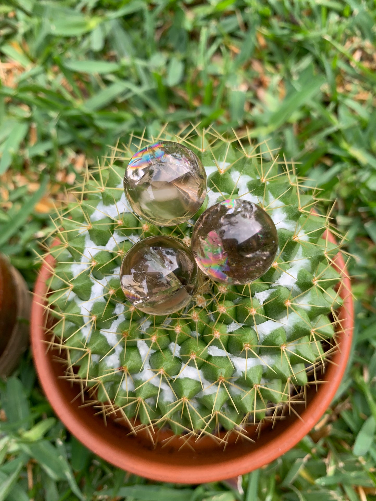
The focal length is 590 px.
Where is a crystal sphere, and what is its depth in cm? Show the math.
Location: (234, 242)
Endpoints: (192, 250), (276, 233)
Span in pixels = √((276 − 192)² + (250 − 233)²) = 86 px
Real span ≈ 2.1 cm
Distance = focal length × real span / span in pixels = 590 × 2.1 / 86 = 14.4 cm
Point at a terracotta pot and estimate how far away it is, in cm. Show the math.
Location: (171, 455)
Endpoints: (56, 412), (319, 415)
Span in pixels = √((319 − 56)² + (415 − 412)²) = 263 px
Real span ≈ 8.7 cm
Distance = focal length × real span / span in pixels = 590 × 8.7 / 263 = 19.5 cm
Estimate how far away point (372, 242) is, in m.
0.260
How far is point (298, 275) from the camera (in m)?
0.171
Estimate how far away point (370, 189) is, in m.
0.249
